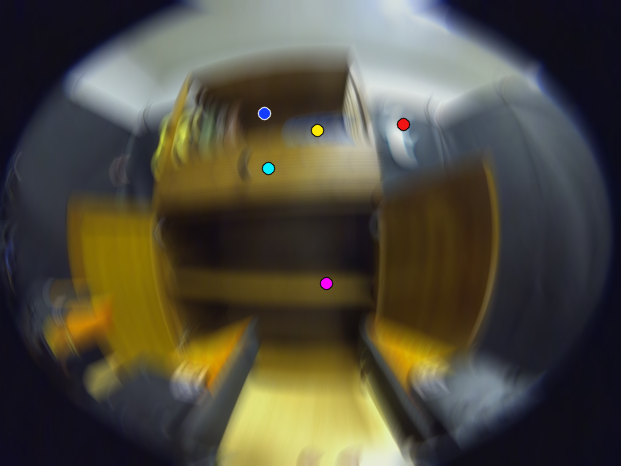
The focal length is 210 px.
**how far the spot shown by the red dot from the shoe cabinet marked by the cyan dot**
The shoe cabinet marked by the cyan dot lies at a distance from the spot shown by the red dot of about 107.2 cm.

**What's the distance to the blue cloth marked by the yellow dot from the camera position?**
The camera is separated from the blue cloth marked by the yellow dot by 48.7 cm.

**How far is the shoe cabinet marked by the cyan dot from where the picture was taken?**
In camera coordinates, the shoe cabinet marked by the cyan dot has a depth of 40.4 cm.

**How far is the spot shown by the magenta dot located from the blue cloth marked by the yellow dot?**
The 3D distance between the spot shown by the magenta dot and the blue cloth marked by the yellow dot comes to 45.1 cm.

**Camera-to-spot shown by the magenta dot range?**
Relative to the camera, the spot shown by the magenta dot sits at a depth of 50.0 cm.

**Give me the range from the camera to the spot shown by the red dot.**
The spot shown by the red dot lies at roughly 100.8 cm from the camera.

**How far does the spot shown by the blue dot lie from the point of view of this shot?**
The camera's distance to the spot shown by the blue dot comes out to 78.1 cm.

